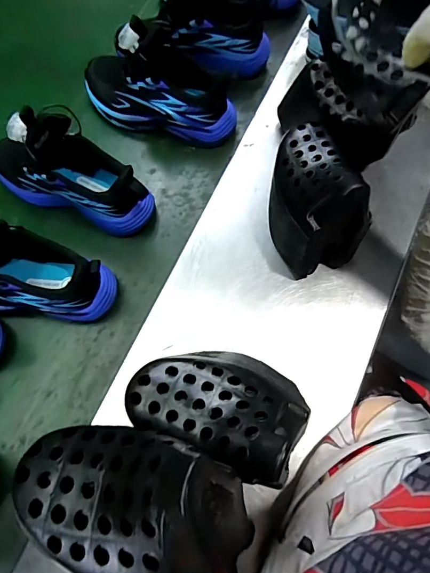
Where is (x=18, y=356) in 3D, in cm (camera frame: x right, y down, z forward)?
(-22.5, 8.0, 46.3)

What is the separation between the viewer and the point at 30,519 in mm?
222

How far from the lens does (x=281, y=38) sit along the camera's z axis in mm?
566

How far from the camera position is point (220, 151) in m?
0.541

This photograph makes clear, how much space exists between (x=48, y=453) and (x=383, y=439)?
29.0 cm

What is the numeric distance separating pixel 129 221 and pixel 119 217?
1.3cm

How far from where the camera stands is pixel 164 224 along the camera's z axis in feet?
1.652

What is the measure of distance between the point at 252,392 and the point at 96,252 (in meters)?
0.293

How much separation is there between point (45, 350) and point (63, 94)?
34.9 cm

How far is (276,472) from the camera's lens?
240 mm

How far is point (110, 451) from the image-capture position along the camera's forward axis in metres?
0.228

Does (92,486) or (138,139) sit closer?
(92,486)

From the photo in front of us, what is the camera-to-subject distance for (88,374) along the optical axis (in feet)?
1.486

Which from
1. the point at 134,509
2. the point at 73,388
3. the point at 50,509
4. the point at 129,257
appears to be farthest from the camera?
the point at 129,257

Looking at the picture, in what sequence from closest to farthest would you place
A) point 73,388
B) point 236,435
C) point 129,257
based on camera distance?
point 236,435 → point 73,388 → point 129,257

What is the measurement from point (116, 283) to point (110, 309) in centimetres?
3.1

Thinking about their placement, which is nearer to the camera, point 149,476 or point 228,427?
point 149,476

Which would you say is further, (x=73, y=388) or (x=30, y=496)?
(x=73, y=388)

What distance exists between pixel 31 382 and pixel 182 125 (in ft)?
1.165

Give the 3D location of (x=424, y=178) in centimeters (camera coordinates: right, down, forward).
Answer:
(25.7, -13.1, 49.6)

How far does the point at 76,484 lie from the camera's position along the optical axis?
8.75 inches

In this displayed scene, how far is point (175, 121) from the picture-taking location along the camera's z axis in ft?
1.668

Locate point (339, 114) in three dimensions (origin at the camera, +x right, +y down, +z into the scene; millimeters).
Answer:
(125, -173, 407)
